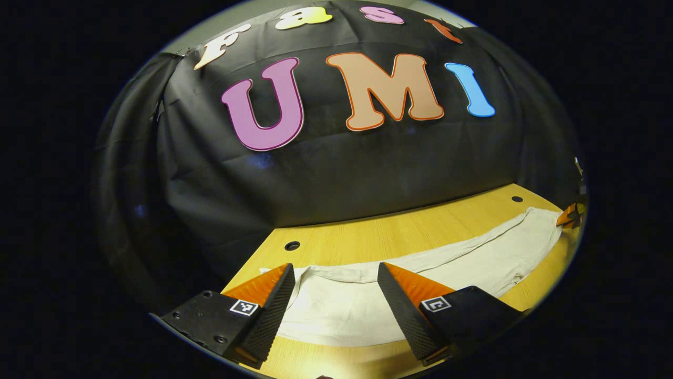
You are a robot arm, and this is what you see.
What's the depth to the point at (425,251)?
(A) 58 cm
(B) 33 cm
(B)

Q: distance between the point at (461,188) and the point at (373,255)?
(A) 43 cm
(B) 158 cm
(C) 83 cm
(A)

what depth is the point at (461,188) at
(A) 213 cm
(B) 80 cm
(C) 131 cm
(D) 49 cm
(D)

